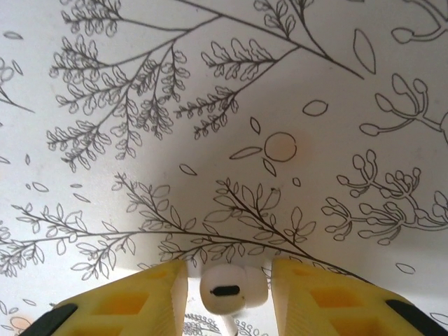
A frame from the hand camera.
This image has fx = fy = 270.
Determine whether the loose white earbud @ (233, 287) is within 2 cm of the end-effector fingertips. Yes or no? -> Yes.
